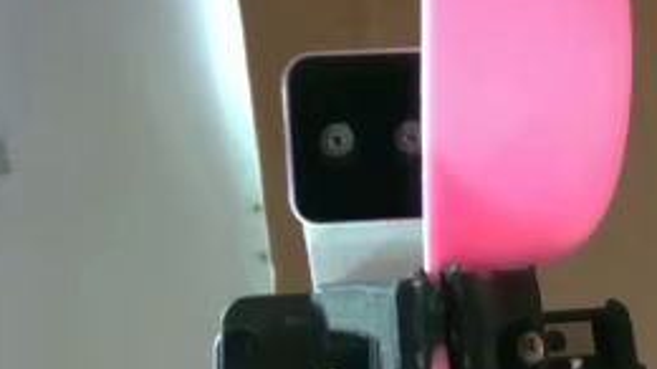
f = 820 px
| proximity winner the spot at pixel (180, 344) vs the spot at pixel (501, 367) | the spot at pixel (501, 367) |
| the spot at pixel (413, 130) camera distance | 198 millimeters |
| camera proximity the spot at pixel (34, 77) vs the spot at pixel (372, 256) | the spot at pixel (372, 256) |
